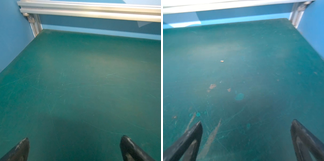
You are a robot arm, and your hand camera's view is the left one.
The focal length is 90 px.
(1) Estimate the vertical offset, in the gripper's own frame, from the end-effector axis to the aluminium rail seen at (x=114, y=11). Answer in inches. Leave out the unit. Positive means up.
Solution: 6.1
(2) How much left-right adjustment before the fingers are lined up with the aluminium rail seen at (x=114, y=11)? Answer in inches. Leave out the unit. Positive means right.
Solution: 4.8
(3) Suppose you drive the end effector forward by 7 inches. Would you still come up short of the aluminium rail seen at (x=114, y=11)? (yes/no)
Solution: Yes
